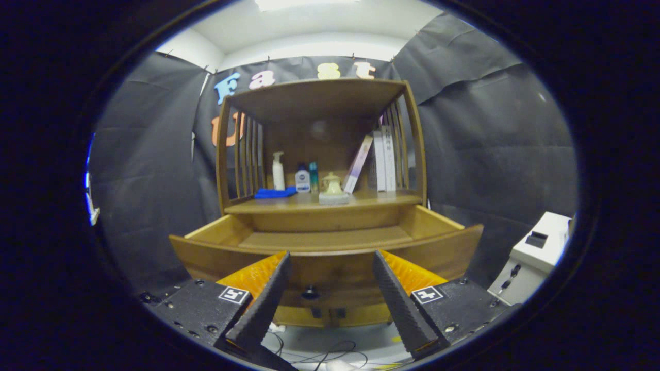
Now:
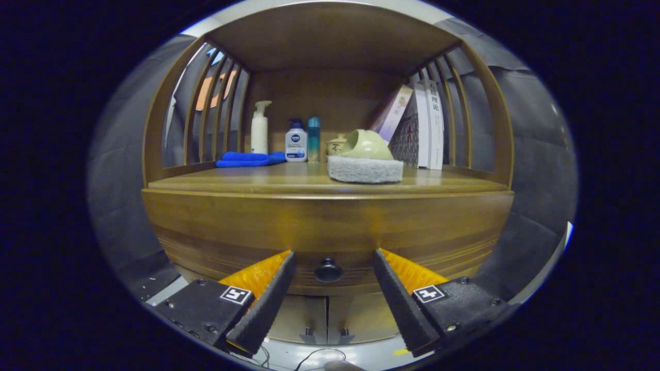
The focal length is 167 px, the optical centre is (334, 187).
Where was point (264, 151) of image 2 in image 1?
[282, 188]
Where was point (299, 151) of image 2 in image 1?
[305, 186]
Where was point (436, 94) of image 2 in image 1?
[390, 137]
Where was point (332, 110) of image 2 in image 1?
[324, 154]
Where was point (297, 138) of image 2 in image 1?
[303, 177]
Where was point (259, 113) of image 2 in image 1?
[276, 161]
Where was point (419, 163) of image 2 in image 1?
[379, 188]
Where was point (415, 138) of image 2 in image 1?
[375, 172]
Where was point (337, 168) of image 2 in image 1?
[321, 199]
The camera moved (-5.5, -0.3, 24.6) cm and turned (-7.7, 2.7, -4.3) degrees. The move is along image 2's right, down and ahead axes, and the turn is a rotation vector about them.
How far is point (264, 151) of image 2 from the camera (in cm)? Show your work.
Match in image 1: (282, 188)
Lens distortion: too large to triangulate
Estimated depth ≈ 39.5 cm
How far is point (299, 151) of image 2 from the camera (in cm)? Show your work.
Match in image 1: (305, 186)
Lens distortion: too large to triangulate
Estimated depth ≈ 43.9 cm
